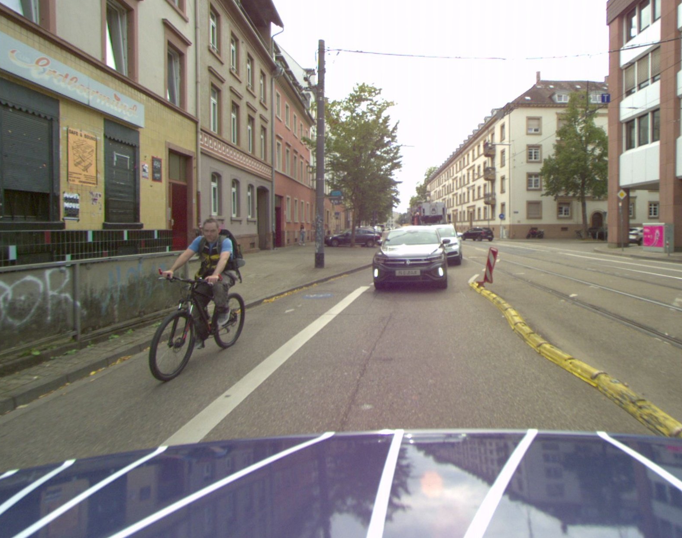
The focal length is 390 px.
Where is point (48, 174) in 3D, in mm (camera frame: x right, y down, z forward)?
(-5779, -1967, 8851)

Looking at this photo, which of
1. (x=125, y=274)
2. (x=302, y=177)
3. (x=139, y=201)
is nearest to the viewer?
(x=125, y=274)

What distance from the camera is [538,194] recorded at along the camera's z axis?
40.9 meters

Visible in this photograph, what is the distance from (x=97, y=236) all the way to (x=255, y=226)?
1185 centimetres

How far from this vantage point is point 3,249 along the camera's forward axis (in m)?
7.93

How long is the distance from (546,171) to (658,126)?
13.9m

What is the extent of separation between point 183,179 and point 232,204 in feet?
13.2

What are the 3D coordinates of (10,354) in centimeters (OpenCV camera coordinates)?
(-322, 82, 460)

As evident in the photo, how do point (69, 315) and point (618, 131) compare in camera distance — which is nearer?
point (69, 315)

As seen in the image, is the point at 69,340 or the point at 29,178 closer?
the point at 69,340

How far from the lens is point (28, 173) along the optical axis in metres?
8.42

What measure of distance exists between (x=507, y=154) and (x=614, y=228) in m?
22.3

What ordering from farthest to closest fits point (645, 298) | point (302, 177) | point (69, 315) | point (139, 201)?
point (302, 177) > point (139, 201) > point (645, 298) > point (69, 315)

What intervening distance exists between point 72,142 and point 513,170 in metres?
41.2

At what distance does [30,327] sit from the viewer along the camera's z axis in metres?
4.76

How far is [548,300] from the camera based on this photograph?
7887mm

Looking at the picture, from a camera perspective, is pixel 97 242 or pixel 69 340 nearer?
pixel 69 340

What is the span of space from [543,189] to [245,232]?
3493cm

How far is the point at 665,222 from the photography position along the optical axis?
18100 millimetres

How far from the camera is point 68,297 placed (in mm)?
5180

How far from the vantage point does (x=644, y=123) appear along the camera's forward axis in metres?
21.2

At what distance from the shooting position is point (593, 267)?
13.6 meters

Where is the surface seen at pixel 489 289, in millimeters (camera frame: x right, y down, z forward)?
(3764, 504, 9482)
